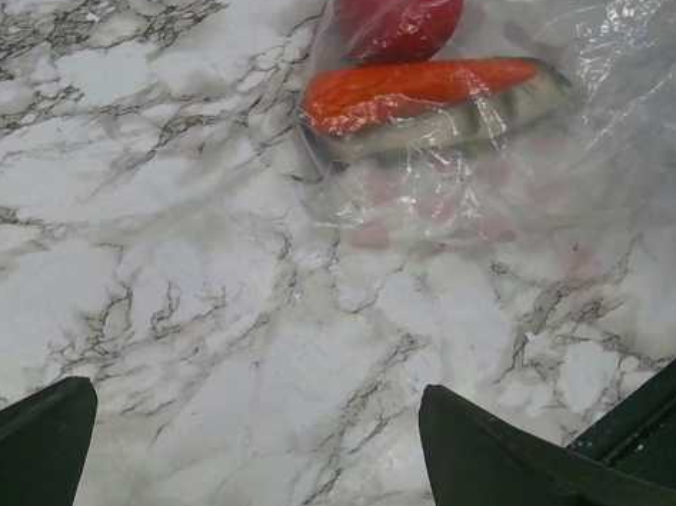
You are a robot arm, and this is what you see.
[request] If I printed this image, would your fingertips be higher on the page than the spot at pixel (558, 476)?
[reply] Yes.
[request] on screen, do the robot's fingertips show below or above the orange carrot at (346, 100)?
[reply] Below.
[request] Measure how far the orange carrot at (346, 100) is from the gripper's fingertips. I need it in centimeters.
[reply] 25.5 cm.
